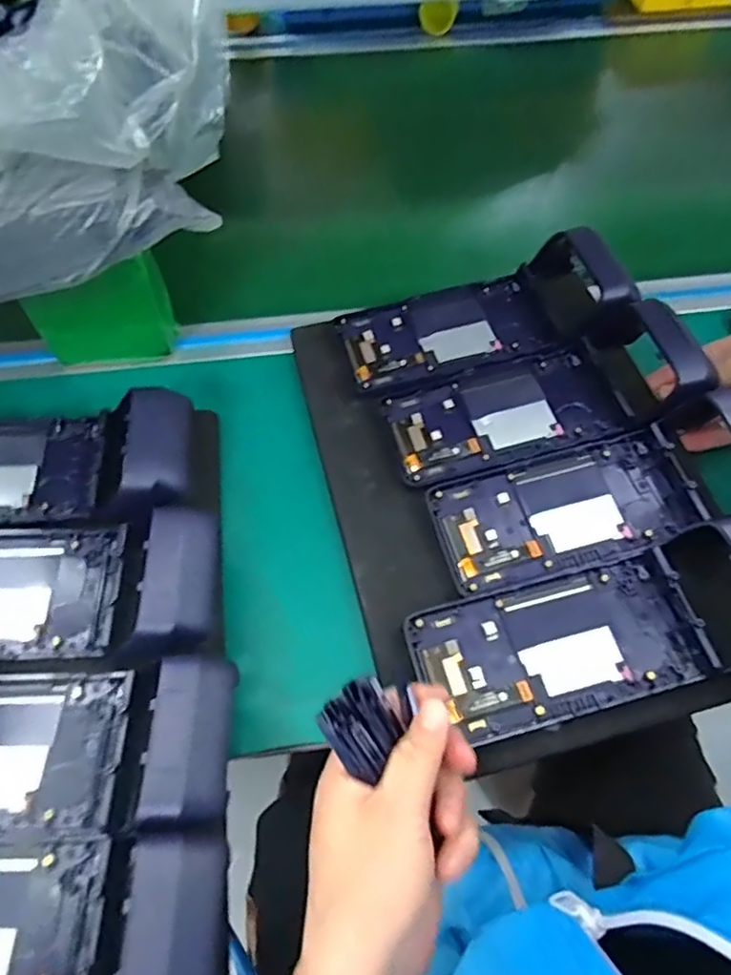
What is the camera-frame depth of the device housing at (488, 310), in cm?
46.2
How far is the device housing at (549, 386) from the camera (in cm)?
43.8
